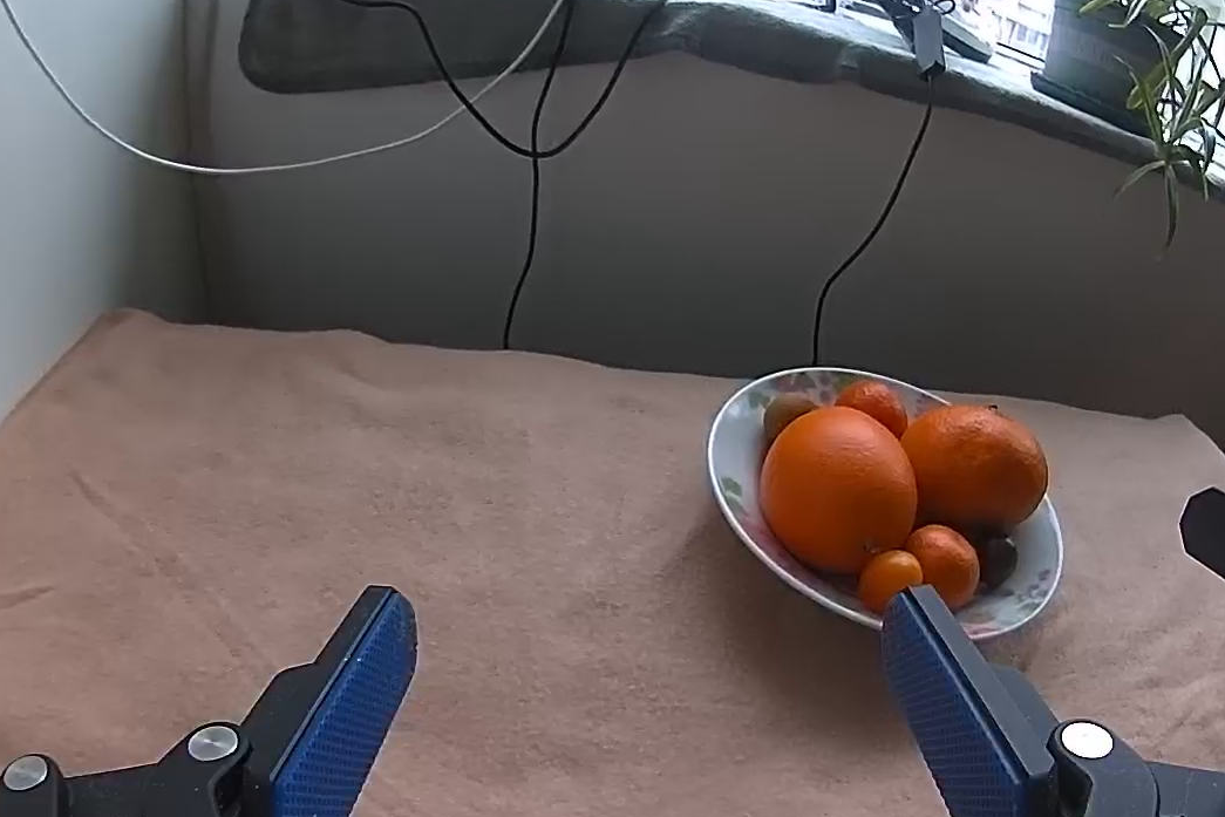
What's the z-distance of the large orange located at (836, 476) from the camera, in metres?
Approx. 0.270m
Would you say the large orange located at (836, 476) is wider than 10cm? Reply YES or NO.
NO
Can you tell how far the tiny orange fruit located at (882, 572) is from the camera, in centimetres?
Approx. 25.4cm
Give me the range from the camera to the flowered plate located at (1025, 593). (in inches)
Approx. 10.8in
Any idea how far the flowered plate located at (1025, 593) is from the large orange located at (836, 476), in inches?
Approx. 4.2in
